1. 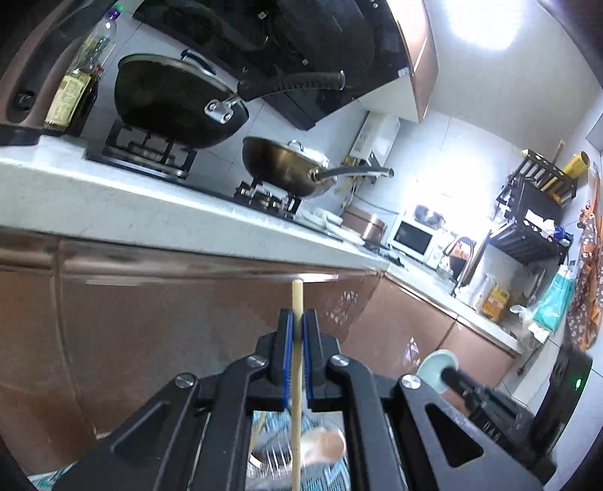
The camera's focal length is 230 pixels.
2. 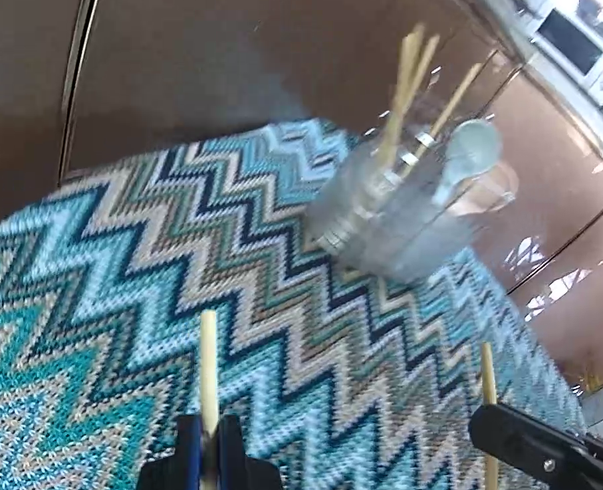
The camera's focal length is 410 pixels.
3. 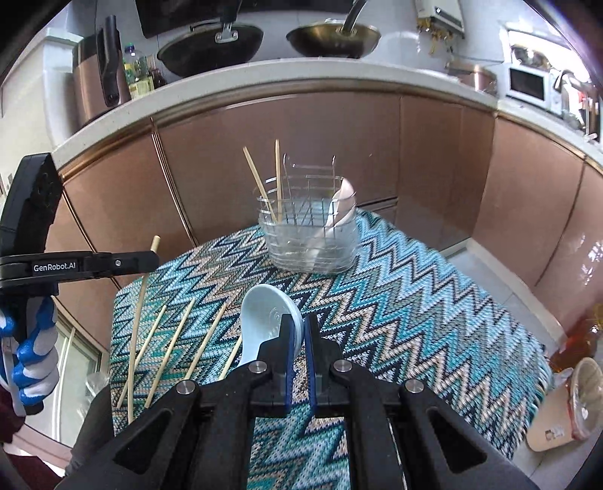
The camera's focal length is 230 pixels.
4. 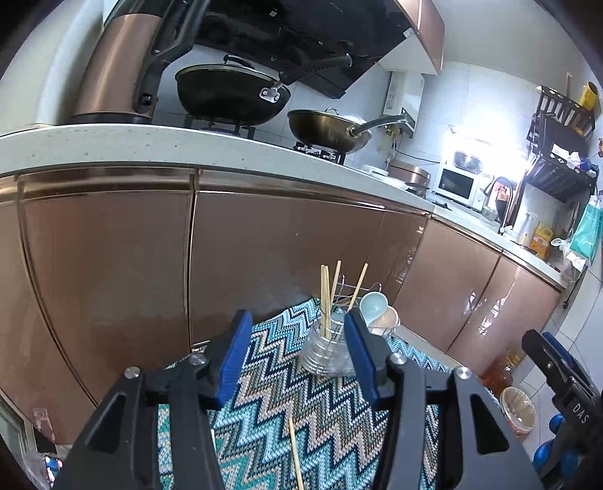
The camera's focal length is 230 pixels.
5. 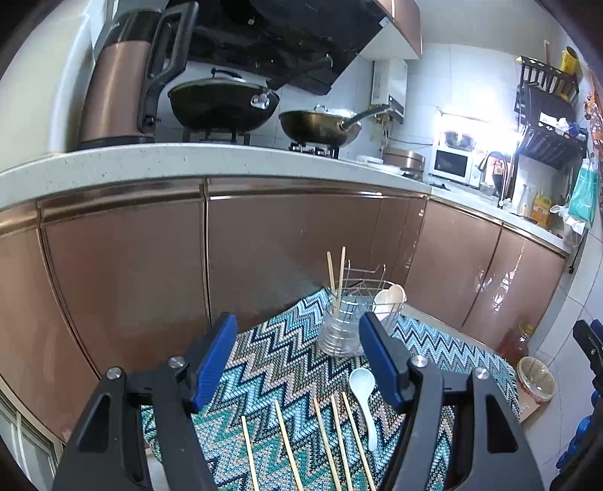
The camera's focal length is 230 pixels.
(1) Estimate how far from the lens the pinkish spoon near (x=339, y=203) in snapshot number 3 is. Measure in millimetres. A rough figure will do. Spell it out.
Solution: two hundred seventy-seven millimetres
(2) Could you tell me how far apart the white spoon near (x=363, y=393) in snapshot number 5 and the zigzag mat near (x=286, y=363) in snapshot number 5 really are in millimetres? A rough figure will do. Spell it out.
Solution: one hundred forty-seven millimetres
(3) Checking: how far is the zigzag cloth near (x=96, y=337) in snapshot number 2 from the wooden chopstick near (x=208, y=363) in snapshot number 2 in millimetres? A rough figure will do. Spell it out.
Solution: one hundred six millimetres
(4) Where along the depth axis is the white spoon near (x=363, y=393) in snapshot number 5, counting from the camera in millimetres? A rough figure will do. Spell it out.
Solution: three hundred twenty millimetres
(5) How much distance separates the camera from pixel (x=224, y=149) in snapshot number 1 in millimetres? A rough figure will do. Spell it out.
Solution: seven hundred seventy-one millimetres
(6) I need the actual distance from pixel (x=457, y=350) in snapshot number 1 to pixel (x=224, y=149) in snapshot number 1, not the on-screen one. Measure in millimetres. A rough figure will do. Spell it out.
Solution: one thousand three hundred fifty millimetres
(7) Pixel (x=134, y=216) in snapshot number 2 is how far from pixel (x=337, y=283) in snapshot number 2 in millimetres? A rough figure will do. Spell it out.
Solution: one hundred sixty-four millimetres
